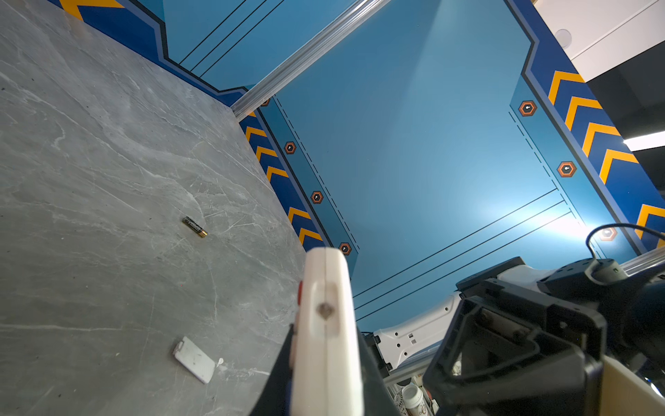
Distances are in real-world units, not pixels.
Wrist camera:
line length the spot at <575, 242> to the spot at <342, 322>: 0.928 meters.
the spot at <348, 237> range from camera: 0.816 meters.
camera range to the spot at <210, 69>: 0.678 meters.
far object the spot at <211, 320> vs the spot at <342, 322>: The spot at <211, 320>.
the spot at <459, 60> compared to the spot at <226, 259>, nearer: The spot at <226, 259>.
